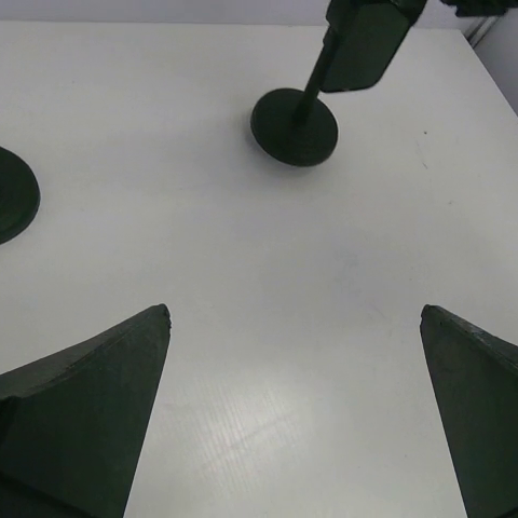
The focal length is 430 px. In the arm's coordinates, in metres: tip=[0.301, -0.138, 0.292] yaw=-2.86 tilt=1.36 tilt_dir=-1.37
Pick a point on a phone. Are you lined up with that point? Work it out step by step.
Phone: at (364, 44)
Where the gripper would land, going straight down: (185, 413)
Gap right in the picture ≈ 0.084 m
Gap up in the picture ≈ 0.270 m
Picture right, in the arm's axes = (cos(yaw), sin(yaw)) = (cos(-2.86), sin(-2.86)) = (-0.961, -0.278)
Picture up, in the arm's axes = (-sin(yaw), cos(yaw)) = (0.278, -0.961)
Move = gap right × picture right + gap up × picture up = 0.084 × (-0.961, -0.278) + 0.270 × (0.278, -0.961) = (-0.006, -0.283) m
New position = tip + move = (0.301, -0.138) + (-0.006, -0.283) = (0.295, -0.421) m
Distance to move = √((-0.006)² + (-0.283)²) = 0.283 m
Lined up (within 0.02 m)? 0.283 ≥ 0.02, so no
